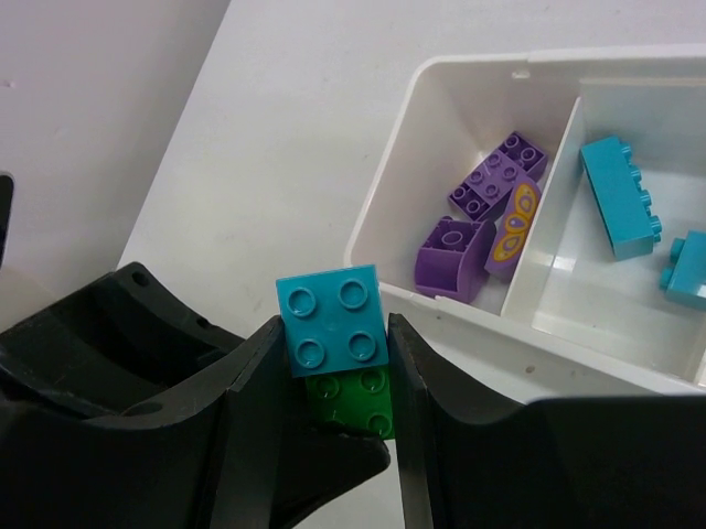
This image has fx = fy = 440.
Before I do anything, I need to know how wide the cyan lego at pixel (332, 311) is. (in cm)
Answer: Approx. 3.0 cm.
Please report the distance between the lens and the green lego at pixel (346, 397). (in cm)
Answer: Approx. 14.3 cm.
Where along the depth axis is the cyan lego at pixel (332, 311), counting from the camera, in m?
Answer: Approx. 0.134 m.
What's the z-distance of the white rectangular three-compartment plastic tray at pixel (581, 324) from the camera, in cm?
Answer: Approx. 25.9 cm.
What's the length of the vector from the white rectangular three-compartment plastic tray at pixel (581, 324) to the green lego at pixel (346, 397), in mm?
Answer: Approx. 181 mm.
